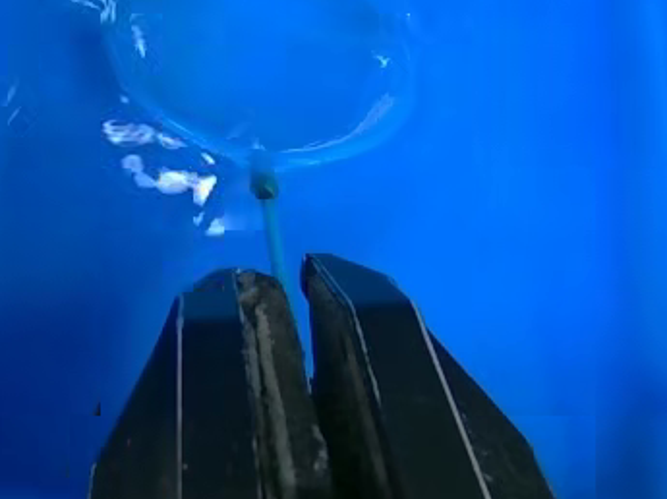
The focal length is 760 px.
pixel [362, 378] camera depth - 6.8 centimeters
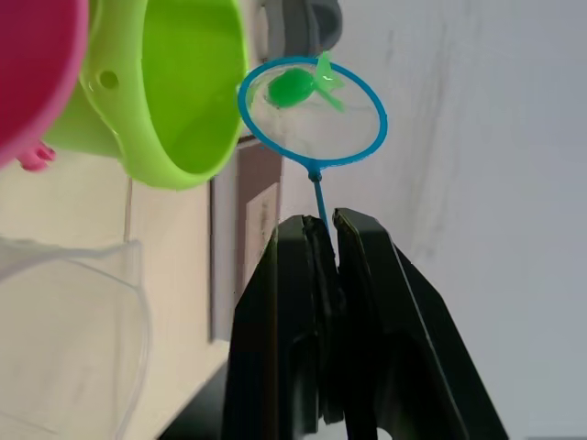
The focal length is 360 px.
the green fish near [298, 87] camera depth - 17.3 centimeters
